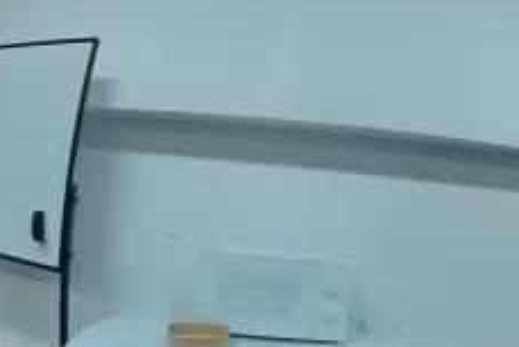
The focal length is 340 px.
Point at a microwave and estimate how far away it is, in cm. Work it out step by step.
Location: (275, 291)
Edges: (197, 289), (348, 303)
Apparent span = √((348 - 197)² + (303 - 289)²) = 152 px
Actual span ≈ 44.9 cm
Distance from the camera = focal length · actual span / apparent span = 340 · 44.9 / 152 = 100.4 cm
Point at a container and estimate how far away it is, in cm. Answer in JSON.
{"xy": [198, 334], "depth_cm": 85.7}
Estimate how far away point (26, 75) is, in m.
1.154
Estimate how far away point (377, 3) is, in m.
1.282
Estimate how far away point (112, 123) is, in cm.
144.3
